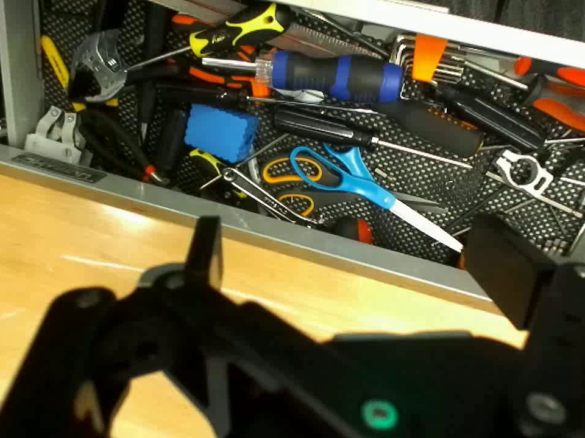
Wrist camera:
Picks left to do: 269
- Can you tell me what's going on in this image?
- A black robotic gripper is held over a wooden surface beside an open drawer full of assorted hand tools.
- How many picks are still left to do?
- 269 picks
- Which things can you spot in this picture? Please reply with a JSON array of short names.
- ["screwdrivers", "scissors", "adjustable wrench", "hex keys", "blue block", "drawer", "wooden surface", "black gripper"]
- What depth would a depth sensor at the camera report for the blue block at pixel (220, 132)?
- ~45.3 centimeters
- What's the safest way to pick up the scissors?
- By the handles, with the blades closed.
